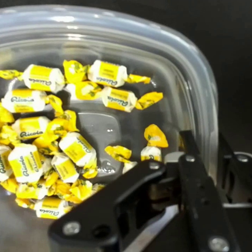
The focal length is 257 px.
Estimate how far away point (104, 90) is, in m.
0.181
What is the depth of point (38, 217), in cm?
20.2
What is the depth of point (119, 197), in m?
0.098
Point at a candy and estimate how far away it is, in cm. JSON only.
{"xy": [36, 163], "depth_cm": 17.7}
